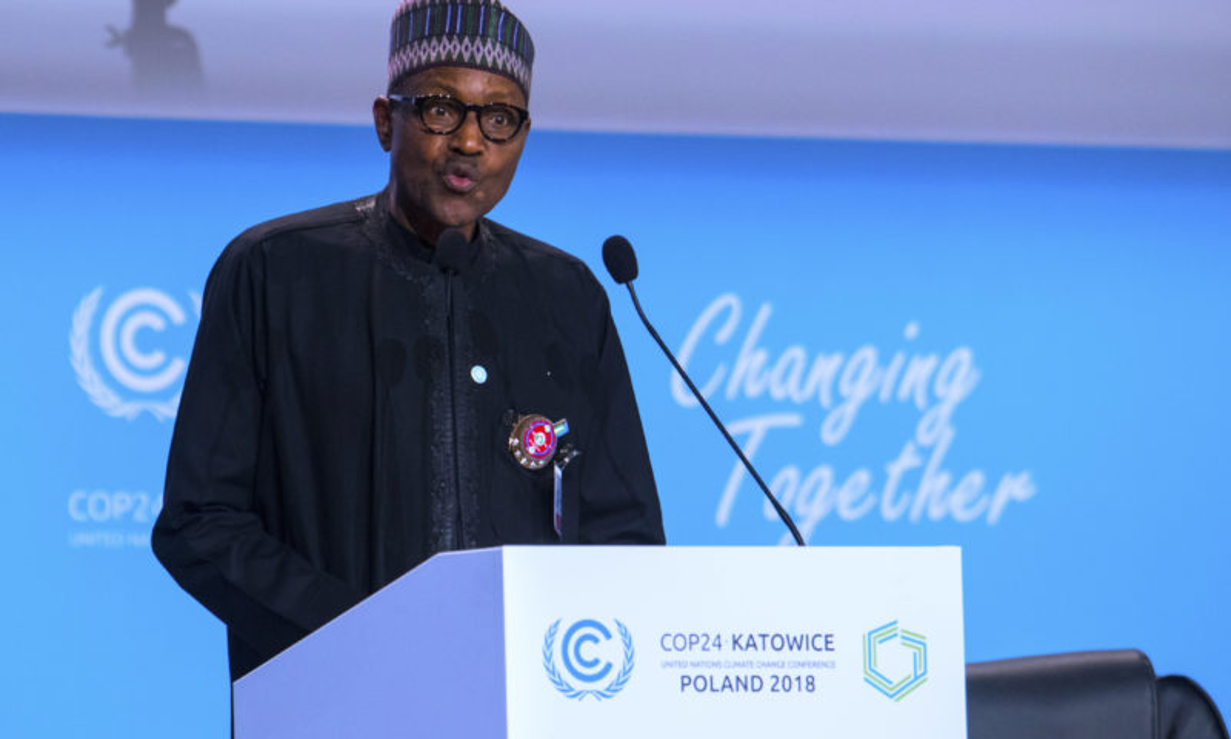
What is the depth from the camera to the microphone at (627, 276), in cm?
661.1
